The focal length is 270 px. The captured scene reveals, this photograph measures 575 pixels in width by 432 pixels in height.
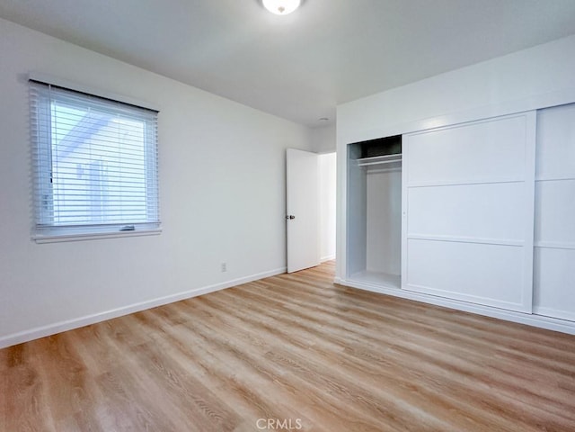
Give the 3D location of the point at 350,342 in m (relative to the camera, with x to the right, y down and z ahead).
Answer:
(0.54, 1.07, 2.25)

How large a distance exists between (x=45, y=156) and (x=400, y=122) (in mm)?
3758

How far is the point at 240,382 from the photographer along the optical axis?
1.74m

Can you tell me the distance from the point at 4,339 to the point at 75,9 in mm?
2697

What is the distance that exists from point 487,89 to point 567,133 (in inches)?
31.9

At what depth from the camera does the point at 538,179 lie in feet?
8.37

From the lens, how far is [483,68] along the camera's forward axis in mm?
2775

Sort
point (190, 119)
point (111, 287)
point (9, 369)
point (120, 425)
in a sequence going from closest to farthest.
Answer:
point (120, 425) < point (9, 369) < point (111, 287) < point (190, 119)

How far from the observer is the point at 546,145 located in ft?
8.30

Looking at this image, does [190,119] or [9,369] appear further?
[190,119]

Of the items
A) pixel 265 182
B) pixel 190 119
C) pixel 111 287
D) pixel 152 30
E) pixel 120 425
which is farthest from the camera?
pixel 265 182

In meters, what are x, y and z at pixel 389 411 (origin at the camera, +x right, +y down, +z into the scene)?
(0.57, 1.10, 1.49)

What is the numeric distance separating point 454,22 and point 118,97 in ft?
10.4

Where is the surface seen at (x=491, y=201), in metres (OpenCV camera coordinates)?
(2.13, -0.15, 2.78)

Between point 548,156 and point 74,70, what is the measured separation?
14.9 ft

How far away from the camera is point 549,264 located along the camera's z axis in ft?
8.28

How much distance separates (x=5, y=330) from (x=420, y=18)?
4225 millimetres

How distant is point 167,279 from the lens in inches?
126

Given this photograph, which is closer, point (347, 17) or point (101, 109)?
point (347, 17)

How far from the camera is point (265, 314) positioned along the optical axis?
287 centimetres

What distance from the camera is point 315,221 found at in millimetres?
5152

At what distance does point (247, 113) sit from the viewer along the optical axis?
406cm

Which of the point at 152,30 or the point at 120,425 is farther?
the point at 152,30
